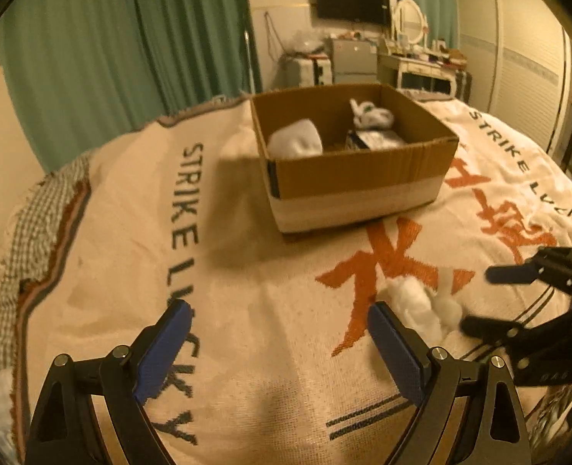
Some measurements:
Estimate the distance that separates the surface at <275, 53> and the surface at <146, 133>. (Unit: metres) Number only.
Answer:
1.786
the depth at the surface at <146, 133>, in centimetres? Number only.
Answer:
42.2
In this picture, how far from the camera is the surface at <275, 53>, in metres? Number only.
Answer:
1.604
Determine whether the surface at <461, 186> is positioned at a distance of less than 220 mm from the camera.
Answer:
nope
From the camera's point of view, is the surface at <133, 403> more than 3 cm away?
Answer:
yep
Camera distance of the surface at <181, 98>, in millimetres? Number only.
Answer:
1721
